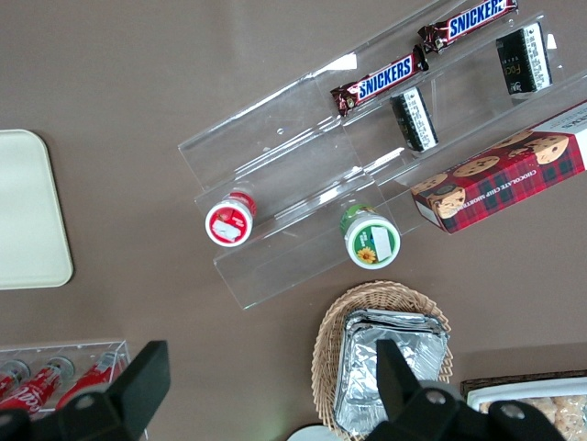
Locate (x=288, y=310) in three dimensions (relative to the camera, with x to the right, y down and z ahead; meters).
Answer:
(-0.018, 0.158, 0.622)

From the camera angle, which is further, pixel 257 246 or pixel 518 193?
pixel 257 246

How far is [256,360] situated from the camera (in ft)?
2.117

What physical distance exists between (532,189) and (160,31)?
1.678ft

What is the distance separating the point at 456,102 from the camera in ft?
1.774

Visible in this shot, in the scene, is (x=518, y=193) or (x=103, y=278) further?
(x=103, y=278)

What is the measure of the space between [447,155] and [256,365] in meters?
0.475

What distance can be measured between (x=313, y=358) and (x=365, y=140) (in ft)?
1.219

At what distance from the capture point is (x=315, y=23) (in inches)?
20.30

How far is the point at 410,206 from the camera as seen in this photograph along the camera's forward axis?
505 millimetres

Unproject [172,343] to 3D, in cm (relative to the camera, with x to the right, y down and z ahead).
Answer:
(-22.6, 22.4, 65.4)

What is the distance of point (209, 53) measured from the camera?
1.719 ft

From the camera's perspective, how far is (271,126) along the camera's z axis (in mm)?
543

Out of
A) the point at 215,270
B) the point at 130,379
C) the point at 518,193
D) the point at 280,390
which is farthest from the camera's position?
the point at 280,390

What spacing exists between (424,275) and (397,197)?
6.86 inches

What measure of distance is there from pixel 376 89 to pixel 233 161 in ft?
0.761

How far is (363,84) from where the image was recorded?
46.4 centimetres

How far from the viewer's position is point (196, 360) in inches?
25.41

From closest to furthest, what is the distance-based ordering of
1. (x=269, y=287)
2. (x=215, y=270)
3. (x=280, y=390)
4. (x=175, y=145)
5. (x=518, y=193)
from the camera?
(x=518, y=193) < (x=269, y=287) < (x=175, y=145) < (x=215, y=270) < (x=280, y=390)

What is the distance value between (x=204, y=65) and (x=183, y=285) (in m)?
0.348

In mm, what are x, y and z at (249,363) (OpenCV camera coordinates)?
(-89, 258, 646)

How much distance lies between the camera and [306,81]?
52.9 centimetres

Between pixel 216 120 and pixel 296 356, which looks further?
pixel 296 356
